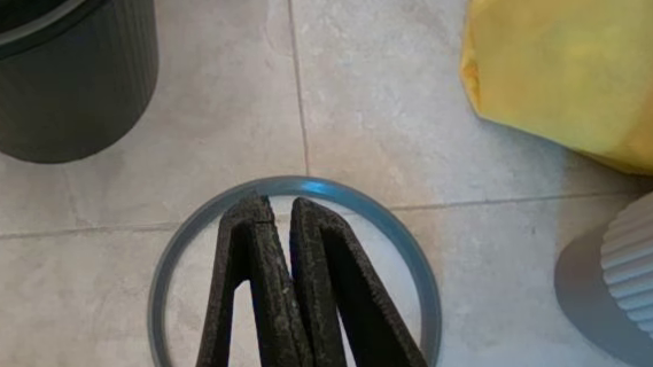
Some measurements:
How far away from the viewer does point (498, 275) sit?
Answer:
roughly 684 mm
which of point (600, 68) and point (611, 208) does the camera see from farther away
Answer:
point (611, 208)
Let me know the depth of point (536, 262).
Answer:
roughly 692 mm
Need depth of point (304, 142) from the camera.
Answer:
roughly 698 mm
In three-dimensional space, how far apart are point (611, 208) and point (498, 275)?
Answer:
roughly 125 mm
